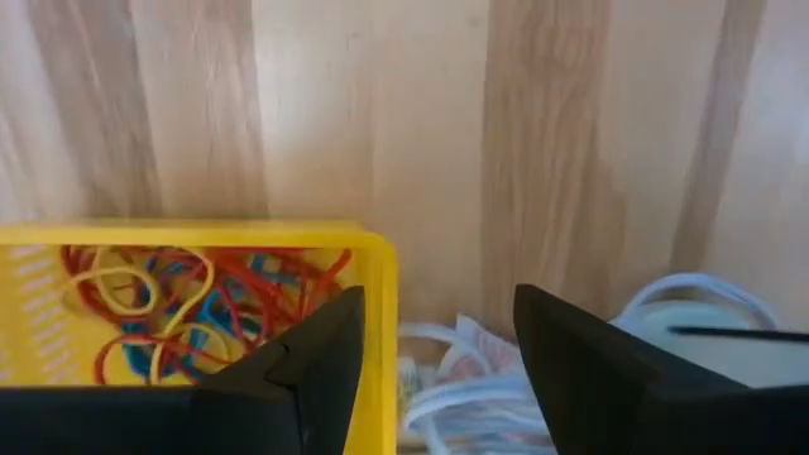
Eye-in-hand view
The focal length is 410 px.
Relative to my fingertips, how far to the side is the yellow basket at (52, 340)? Answer in a sentence.
=> Taken left-right from the claw, the yellow basket at (52, 340) is located 15.6 centimeters to the left.
distance camera the yellow basket at (52, 340)
Tell me briefly.
=> The yellow basket at (52, 340) sits 16.6 centimeters from the camera.
